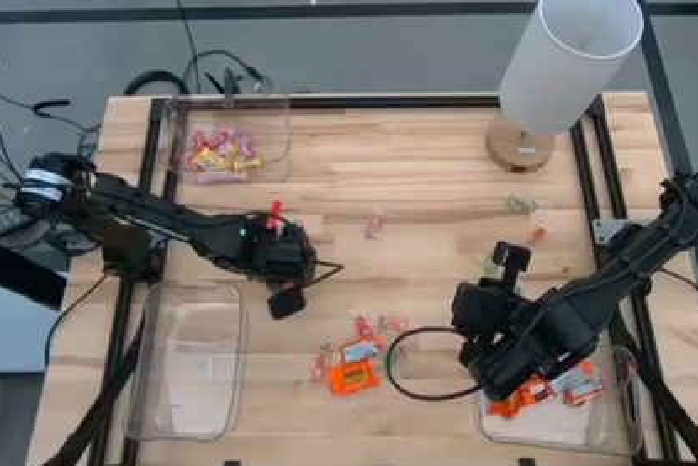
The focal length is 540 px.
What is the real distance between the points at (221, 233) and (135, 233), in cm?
23.2
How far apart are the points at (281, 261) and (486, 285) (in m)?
0.31
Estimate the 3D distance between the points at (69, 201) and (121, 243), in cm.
18.0
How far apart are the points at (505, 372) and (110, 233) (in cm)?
61.7
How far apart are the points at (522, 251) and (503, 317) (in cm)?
9.9
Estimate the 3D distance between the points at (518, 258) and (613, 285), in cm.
16.3
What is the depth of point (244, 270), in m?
0.78
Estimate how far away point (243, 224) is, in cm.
78.7
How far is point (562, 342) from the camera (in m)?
0.59
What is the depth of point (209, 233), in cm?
75.5
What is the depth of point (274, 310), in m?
0.92
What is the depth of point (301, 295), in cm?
92.5
